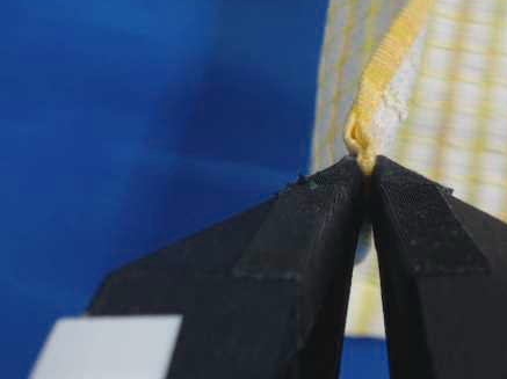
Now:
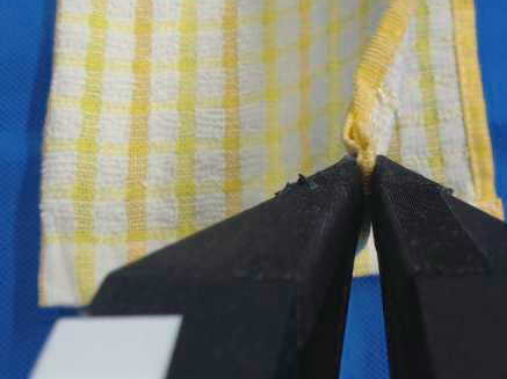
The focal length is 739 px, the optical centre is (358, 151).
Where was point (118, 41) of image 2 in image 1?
[497, 121]
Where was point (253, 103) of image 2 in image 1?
out of view
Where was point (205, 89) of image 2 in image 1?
out of view
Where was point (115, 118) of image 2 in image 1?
[490, 188]
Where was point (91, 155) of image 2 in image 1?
hidden
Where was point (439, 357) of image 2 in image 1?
on the gripper
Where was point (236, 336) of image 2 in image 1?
on the gripper
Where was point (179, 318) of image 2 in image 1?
on the gripper
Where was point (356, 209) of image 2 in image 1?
on the gripper
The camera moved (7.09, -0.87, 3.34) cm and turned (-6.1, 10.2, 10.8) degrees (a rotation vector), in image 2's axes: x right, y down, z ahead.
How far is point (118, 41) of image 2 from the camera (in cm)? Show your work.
In image 1: (497, 121)
Lens distortion: small
Corrected for the turn = (497, 121) rotated by (6.1, -10.2, -10.8) degrees = (350, 30)
Parallax in x = 350 - 118 = 232 px
Pixels from centre = 350 - 358 = -8 px
Depth = (focal length × move right - pixels from centre × move ahead) / parallax = (739 × 7.09 - (-8) × 3.34) / 232 = (5239.51 - (-26.72)) / 232 = 5266.23 / 232 = 22.7 cm
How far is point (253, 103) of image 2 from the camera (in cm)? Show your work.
In image 1: out of view, so can't triangulate
Depth ≈ 22.8 cm
